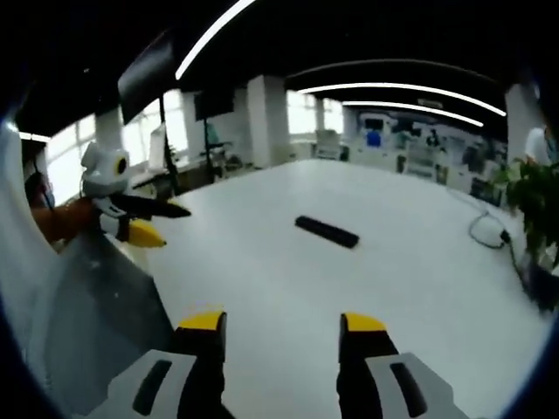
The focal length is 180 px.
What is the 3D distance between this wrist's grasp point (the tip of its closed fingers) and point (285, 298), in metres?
0.126

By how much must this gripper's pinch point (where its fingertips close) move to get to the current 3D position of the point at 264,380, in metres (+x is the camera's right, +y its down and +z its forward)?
(-0.029, 0.107, 0.012)

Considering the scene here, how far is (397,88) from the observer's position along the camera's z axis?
2787mm

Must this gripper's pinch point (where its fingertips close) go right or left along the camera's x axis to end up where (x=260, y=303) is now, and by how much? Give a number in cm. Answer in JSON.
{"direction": "left", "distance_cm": 3.9}

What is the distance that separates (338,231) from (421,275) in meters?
0.189

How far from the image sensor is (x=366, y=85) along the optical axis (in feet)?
10.289

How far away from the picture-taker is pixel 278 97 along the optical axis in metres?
3.580

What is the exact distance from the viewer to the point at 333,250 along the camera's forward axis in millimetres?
331

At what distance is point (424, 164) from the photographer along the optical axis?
186.3 centimetres

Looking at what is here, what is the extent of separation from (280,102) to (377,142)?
239.2 cm

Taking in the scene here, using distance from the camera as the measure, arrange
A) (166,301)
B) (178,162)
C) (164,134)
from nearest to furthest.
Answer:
(166,301), (164,134), (178,162)

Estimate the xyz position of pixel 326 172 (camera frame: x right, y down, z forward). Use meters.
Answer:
(0.221, -0.253, 0.862)

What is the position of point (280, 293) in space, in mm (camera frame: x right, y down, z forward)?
(0, 100, 252)

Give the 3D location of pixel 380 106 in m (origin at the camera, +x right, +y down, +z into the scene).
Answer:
(2.410, -2.866, 3.326)

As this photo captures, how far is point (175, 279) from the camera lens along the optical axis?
0.278 metres

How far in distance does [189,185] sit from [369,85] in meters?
4.455

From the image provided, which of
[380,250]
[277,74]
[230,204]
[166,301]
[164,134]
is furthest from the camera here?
[277,74]

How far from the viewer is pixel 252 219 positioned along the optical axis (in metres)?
0.463

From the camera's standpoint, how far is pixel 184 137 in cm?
323.5

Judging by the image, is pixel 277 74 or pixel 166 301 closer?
pixel 166 301

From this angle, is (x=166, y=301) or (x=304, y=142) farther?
(x=304, y=142)

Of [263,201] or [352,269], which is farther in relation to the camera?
[263,201]

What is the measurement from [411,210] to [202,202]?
688 mm

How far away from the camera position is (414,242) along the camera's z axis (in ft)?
1.072

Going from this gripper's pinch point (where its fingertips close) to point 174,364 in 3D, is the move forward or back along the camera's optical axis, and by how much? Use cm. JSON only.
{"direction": "back", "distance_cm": 8.0}

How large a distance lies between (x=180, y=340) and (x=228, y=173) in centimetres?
253.1

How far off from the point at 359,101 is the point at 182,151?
4426 mm
